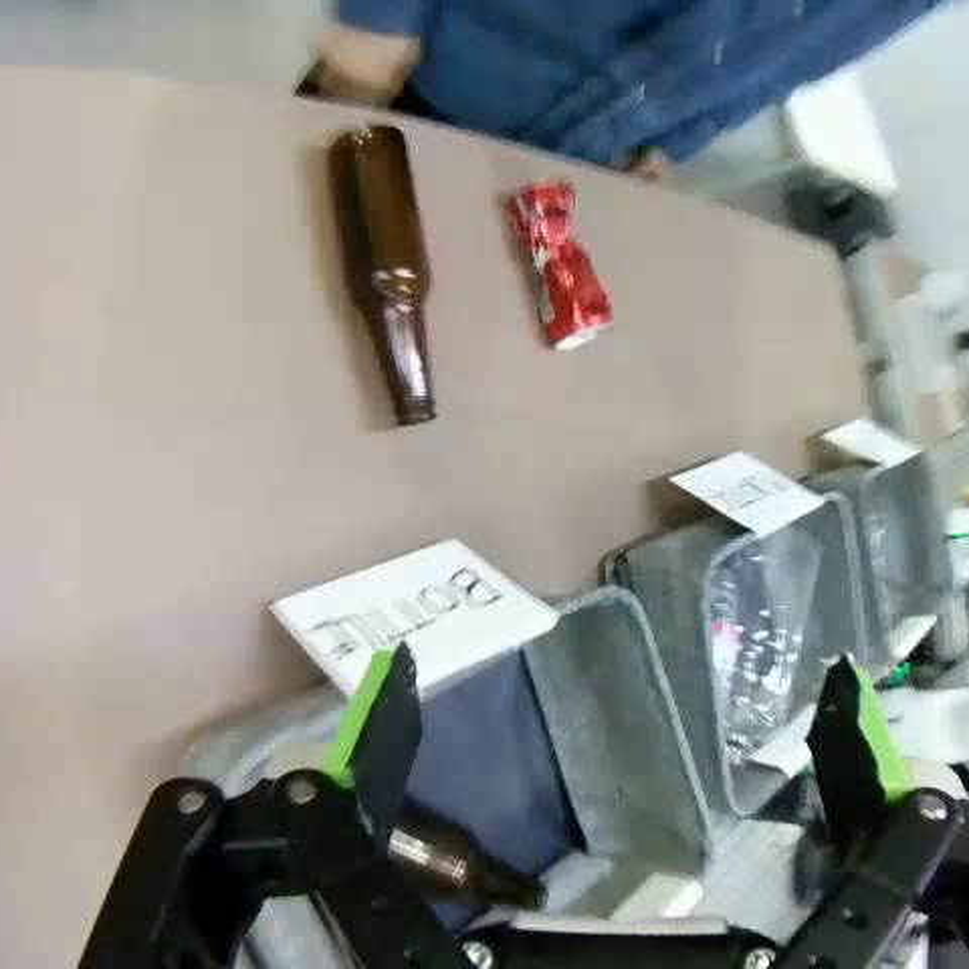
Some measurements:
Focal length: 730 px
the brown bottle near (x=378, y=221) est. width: 2.0in.
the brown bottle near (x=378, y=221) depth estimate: 16.4in.
